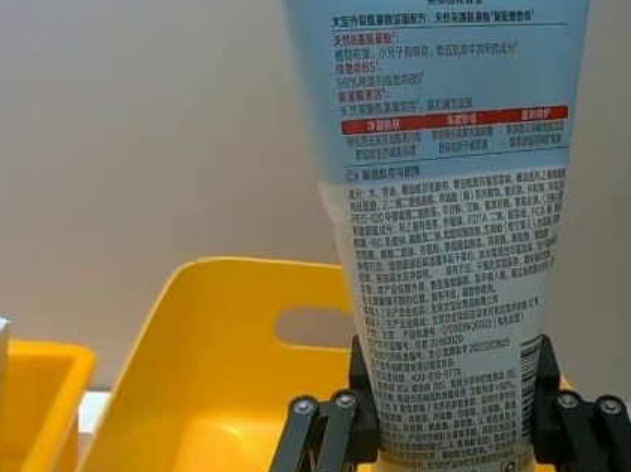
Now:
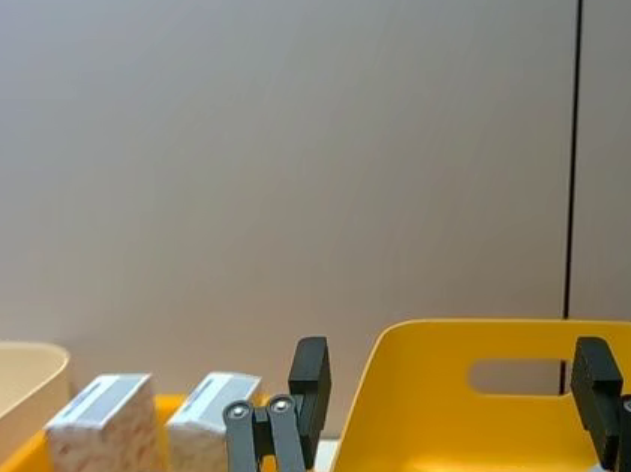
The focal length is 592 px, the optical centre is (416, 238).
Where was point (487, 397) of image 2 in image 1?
[296, 349]
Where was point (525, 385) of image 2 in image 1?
[336, 337]
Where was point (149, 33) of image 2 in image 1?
out of view
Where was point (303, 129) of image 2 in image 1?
[95, 1]
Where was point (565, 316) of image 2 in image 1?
hidden
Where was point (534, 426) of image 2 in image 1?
[343, 380]
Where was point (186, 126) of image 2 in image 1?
out of view
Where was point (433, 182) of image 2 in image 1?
[260, 98]
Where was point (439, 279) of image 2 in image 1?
[254, 212]
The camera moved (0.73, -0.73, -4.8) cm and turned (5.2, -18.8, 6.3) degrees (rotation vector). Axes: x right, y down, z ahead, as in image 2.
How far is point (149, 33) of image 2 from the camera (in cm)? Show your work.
In image 1: out of view, so can't triangulate
Estimated depth ≈ 41.7 cm
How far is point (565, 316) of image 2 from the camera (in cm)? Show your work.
In image 1: hidden, so can't triangulate
Estimated depth ≈ 45.4 cm
